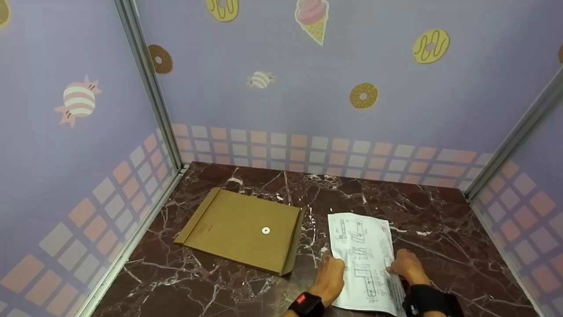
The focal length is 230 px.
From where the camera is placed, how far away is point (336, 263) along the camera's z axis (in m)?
0.573

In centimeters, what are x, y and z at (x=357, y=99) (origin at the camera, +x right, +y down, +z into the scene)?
(24.1, -20.7, 74.9)

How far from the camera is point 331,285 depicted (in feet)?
1.717

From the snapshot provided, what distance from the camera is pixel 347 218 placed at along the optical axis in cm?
77.7

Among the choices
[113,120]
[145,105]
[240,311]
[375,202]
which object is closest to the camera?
[240,311]

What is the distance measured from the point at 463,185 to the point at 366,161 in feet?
1.309

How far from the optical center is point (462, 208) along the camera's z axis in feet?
2.776

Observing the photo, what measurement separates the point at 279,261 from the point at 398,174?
1.952 feet

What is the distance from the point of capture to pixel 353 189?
899 mm

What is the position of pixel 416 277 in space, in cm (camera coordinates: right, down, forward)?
(29.9, 25.6, 51.7)

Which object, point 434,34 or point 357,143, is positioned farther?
point 357,143

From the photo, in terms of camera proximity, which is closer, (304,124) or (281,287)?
(281,287)

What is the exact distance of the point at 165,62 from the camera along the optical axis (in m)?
0.741

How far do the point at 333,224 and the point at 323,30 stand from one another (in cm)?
58.8

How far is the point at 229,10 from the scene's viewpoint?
63.3 centimetres

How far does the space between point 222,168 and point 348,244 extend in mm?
571

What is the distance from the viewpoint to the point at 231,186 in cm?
89.1

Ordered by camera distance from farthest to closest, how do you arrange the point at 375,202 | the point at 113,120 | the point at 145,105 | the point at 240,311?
the point at 375,202
the point at 145,105
the point at 113,120
the point at 240,311

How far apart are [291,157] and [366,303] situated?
54.1cm

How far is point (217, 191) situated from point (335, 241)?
455 millimetres

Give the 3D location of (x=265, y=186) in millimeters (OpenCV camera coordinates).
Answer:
(-71, 91, 896)

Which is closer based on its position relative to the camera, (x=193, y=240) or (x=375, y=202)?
(x=193, y=240)

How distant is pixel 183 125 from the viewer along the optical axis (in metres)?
0.895
